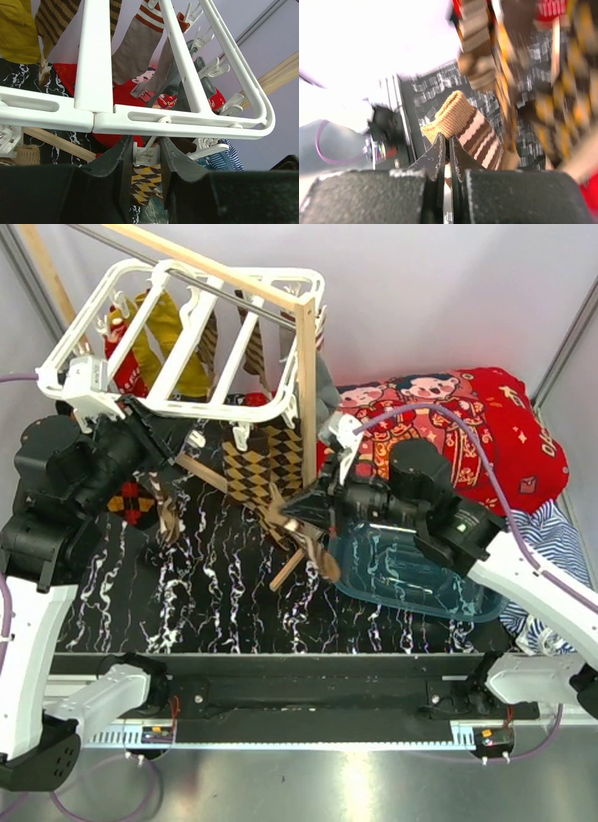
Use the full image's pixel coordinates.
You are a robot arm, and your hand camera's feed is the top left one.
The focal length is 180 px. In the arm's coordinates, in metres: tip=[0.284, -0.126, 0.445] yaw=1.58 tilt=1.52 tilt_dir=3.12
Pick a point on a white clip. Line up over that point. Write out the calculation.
White clip: at (143, 154)
Where the gripper would land: (147, 137)
Offset right in the picture ≈ -0.004 m
Offset up in the picture ≈ -0.017 m
Picture right, in the arm's axes = (cos(yaw), sin(yaw)) = (cos(1.58), sin(1.58)) = (-0.009, 1.000)
Picture up, in the arm's axes = (-sin(yaw), cos(yaw)) = (-1.000, -0.009)
Move = offset right · picture right + offset up · picture up = -0.004 · (-0.009, 1.000) + (-0.017) · (-1.000, -0.009) = (0.017, -0.004) m
New position = tip + move = (0.284, -0.126) + (0.017, -0.004) = (0.301, -0.130) m
Distance to move = √(0.017² + (-0.004)²) = 0.017 m
Lined up before the move (within 0.02 m)? 0.017 < 0.02, so yes
